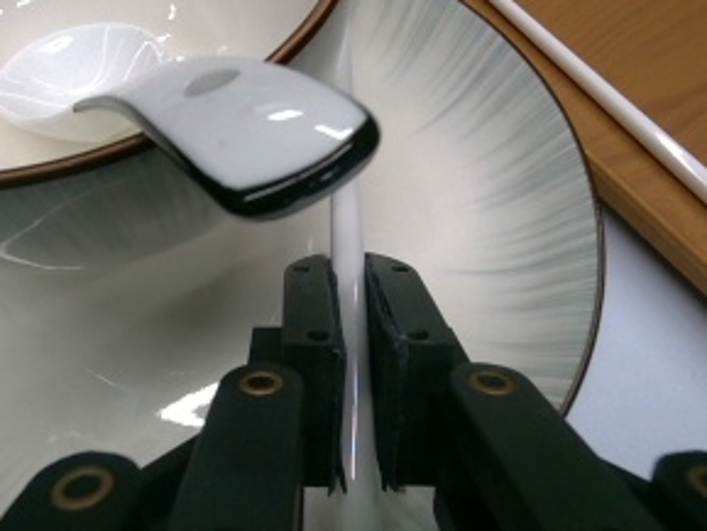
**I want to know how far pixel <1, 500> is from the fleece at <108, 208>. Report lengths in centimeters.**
I can't see the fleece here.

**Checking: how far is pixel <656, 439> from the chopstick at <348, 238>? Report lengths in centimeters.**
8.6 cm

